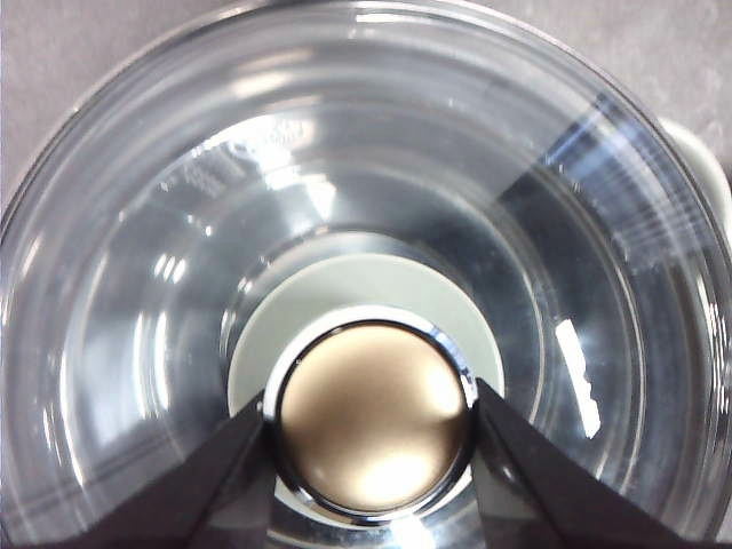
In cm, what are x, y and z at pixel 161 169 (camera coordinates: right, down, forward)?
(-8.0, -3.8, 19.1)

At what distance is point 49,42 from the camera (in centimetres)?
30.9

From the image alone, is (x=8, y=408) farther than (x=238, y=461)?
Yes

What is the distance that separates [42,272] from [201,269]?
0.080m

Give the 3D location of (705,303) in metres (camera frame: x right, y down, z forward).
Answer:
(0.109, 0.010, 0.176)

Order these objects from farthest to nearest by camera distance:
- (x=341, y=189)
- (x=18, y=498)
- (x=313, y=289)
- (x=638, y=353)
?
(x=341, y=189)
(x=638, y=353)
(x=18, y=498)
(x=313, y=289)

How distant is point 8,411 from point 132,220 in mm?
76

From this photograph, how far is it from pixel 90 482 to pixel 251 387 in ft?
0.318

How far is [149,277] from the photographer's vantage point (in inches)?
8.74

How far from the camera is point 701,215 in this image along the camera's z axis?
175 millimetres

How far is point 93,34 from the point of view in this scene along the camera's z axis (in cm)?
31.0

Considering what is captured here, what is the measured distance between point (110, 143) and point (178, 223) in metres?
0.055

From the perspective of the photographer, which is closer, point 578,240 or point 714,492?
point 714,492

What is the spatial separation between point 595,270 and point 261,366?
0.470 feet

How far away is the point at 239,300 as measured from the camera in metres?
0.272

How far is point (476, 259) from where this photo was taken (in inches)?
10.78

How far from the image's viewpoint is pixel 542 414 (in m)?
0.242

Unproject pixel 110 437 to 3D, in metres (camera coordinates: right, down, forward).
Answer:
(-0.100, 0.061, 0.194)

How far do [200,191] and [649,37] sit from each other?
28.2 centimetres

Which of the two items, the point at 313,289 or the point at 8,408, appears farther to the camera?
the point at 8,408

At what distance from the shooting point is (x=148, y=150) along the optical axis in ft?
0.593

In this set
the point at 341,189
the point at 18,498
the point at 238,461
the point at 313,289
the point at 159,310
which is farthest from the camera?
the point at 341,189

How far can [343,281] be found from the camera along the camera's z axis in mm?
134
